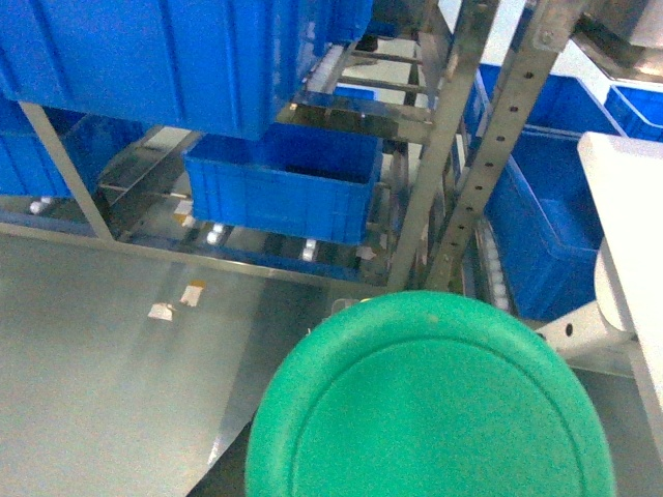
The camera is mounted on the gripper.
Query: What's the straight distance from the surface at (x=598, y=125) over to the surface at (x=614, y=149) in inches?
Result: 29.7
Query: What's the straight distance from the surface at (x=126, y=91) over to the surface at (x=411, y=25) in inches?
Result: 38.7
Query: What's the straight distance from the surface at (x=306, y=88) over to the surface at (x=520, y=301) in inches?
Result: 21.2
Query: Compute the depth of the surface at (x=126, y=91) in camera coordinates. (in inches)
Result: 18.1
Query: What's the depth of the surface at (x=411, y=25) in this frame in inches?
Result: 46.8
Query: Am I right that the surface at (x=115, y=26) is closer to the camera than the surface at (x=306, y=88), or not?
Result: yes
